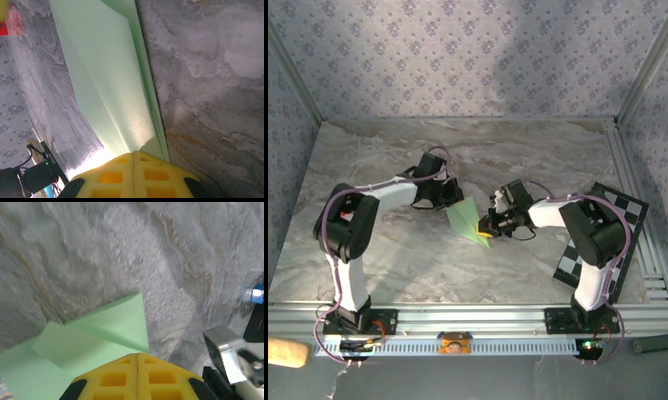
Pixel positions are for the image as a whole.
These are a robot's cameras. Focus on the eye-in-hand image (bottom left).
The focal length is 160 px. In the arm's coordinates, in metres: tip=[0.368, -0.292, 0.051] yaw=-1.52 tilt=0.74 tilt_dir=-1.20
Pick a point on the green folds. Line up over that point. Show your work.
Green folds: pixel (103, 334)
Spot straight below the gripper: (108, 343)
Error right in the image ≈ -0.003 m
Error up in the image ≈ 0.007 m
Image right, in the arm's axes = (cos(yaw), sin(yaw)) = (cos(-1.52), sin(-1.52)) = (0.051, -0.999)
Image up, in the arm's axes = (-sin(yaw), cos(yaw)) = (0.999, 0.051)
Move = error right × image right + error up × image up = -0.003 × (0.051, -0.999) + 0.007 × (0.999, 0.051) = (0.007, 0.003) m
Target = tip + move = (0.368, -0.292) + (0.007, 0.003) = (0.375, -0.289) m
Distance to move = √(0.007² + 0.003²) = 0.008 m
Already lined up (within 0.02 m)? 0.008 < 0.02, so yes
